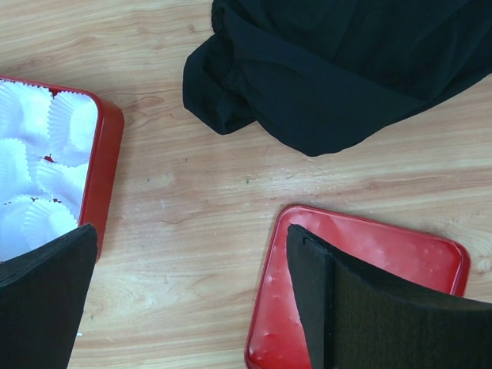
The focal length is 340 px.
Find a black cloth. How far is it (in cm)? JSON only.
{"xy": [325, 69], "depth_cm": 26.1}
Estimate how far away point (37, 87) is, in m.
0.34
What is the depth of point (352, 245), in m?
0.34
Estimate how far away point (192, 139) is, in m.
0.35
